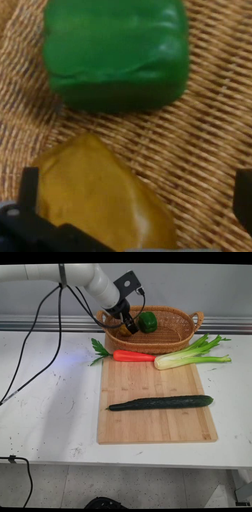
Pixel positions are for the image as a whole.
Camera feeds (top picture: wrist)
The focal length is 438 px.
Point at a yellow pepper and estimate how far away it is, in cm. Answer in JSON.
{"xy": [101, 200], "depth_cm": 22.3}
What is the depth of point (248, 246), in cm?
23.2
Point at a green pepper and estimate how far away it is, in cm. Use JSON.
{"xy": [114, 43], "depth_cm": 22.9}
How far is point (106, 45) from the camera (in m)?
0.231
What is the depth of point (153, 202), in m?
0.227
